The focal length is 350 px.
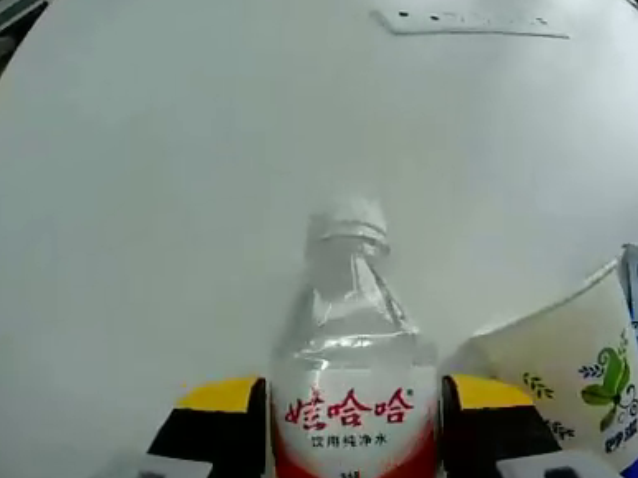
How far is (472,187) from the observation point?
18.7cm

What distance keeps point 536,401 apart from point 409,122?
0.176 meters

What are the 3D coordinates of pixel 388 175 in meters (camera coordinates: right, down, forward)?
(0.038, -0.035, 0.188)

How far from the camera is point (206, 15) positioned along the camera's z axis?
283 millimetres

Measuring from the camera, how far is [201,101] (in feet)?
0.712

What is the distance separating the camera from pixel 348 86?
0.741 ft

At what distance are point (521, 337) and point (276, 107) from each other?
19.0 cm

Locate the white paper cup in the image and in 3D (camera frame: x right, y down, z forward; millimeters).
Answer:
(579,365), at (85, 43, 86)

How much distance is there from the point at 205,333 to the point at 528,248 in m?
0.172

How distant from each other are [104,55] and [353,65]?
24.3 centimetres

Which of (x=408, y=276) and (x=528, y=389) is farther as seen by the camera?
(x=408, y=276)

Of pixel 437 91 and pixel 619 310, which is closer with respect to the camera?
pixel 619 310

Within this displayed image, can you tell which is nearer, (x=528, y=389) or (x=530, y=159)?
(x=528, y=389)

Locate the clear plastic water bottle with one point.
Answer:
(350, 411)

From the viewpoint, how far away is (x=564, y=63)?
0.275m

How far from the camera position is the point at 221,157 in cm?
19.3

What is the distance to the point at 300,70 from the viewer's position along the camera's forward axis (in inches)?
9.21

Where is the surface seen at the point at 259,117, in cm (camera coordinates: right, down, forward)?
(-3.9, -7.6, 20.9)

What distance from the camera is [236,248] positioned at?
0.545ft
